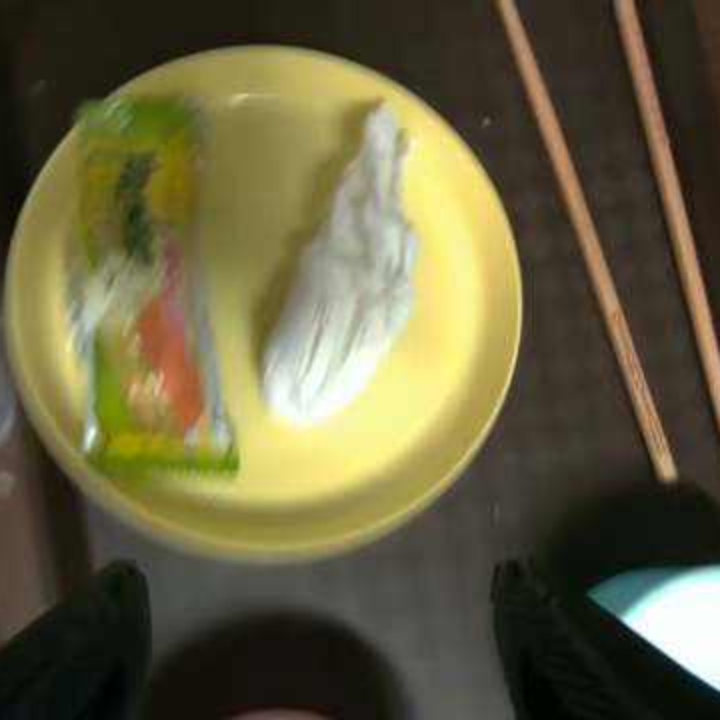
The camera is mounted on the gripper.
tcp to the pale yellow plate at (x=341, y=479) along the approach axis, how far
5.2 inches.
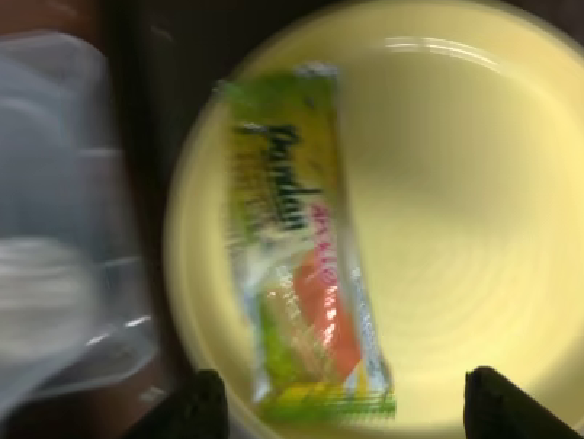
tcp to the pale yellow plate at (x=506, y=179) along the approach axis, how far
4.1 inches.
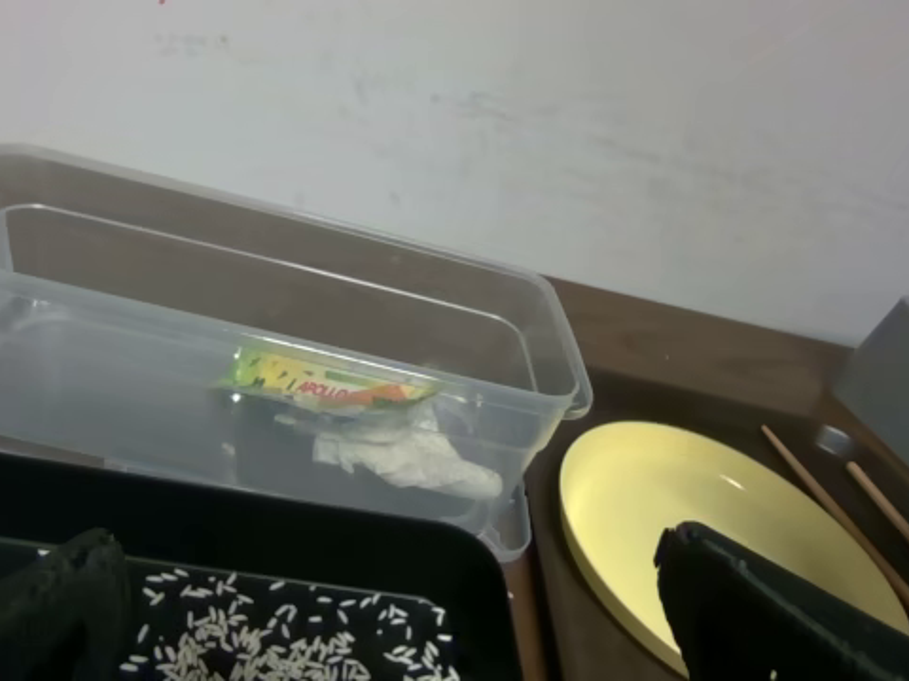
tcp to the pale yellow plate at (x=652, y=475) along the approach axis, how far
9.4 inches.
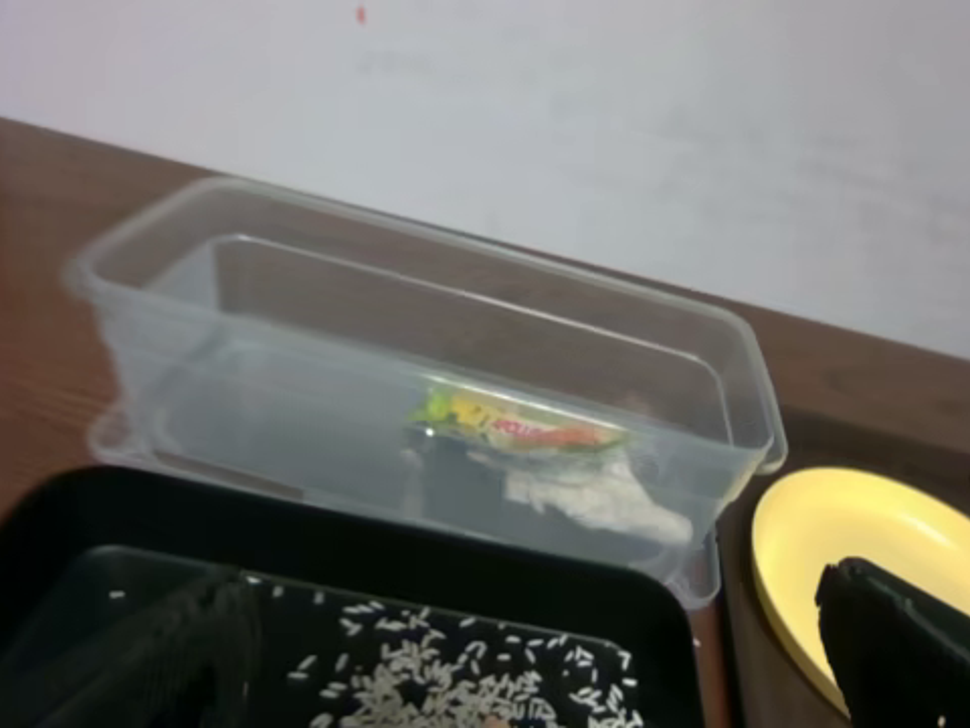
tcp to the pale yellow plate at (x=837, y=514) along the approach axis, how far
9.7 inches.
